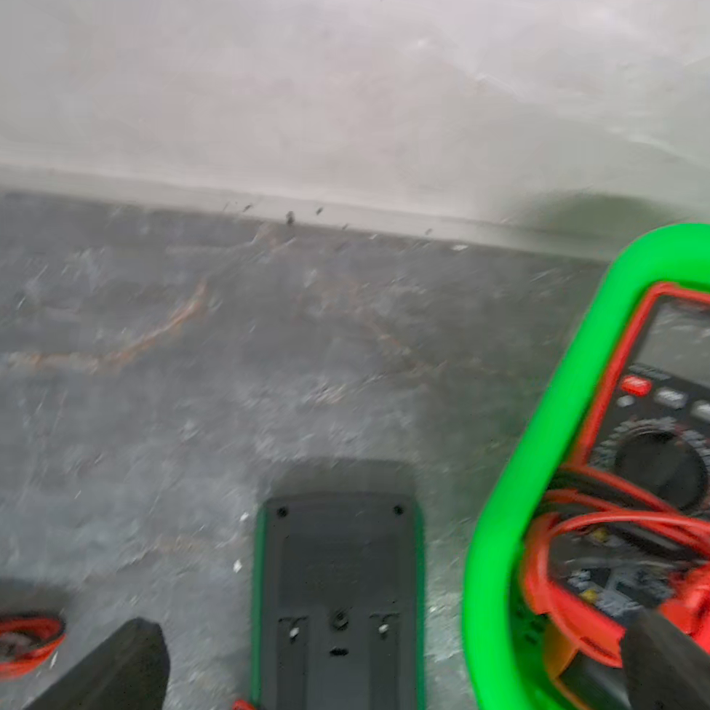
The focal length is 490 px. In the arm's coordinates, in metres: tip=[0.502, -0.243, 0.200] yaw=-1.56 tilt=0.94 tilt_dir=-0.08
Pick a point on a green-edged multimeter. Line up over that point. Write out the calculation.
Green-edged multimeter: at (340, 621)
Spot straight below the gripper: (356, 641)
Gap right in the picture ≈ -0.007 m
Gap up in the picture ≈ 0.007 m
Picture right, in the arm's axes = (cos(yaw), sin(yaw)) = (cos(-1.56), sin(-1.56)) = (0.011, -1.000)
Picture up, in the arm's axes = (-sin(yaw), cos(yaw)) = (1.000, 0.011)
Move = gap right × picture right + gap up × picture up = -0.007 × (0.011, -1.000) + 0.007 × (1.000, 0.011) = (0.007, 0.007) m
Goal = tip + move = (0.502, -0.243) + (0.007, 0.007) = (0.509, -0.236) m
Distance to move = √(0.007² + 0.007²) = 0.010 m
Lined up before moving (within 0.02 m)? 0.010 < 0.02, so yes
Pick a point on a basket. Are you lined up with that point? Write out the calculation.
Basket: at (492, 559)
Spot straight below the gripper: (356, 641)
Gap right in the picture ≈ 0.048 m
Gap up in the picture ≈ 0.026 m
Picture right, in the arm's axes = (cos(yaw), sin(yaw)) = (cos(-1.56), sin(-1.56)) = (0.011, -1.000)
Picture up, in the arm's axes = (-sin(yaw), cos(yaw)) = (1.000, 0.011)
Move = gap right × picture right + gap up × picture up = 0.048 × (0.011, -1.000) + 0.026 × (1.000, 0.011) = (0.027, -0.048) m
Goal = tip + move = (0.502, -0.243) + (0.027, -0.048) = (0.529, -0.291) m
Distance to move = √(0.027² + (-0.048)²) = 0.055 m
Lined up (within 0.02 m)? 0.055 ≥ 0.02, so no
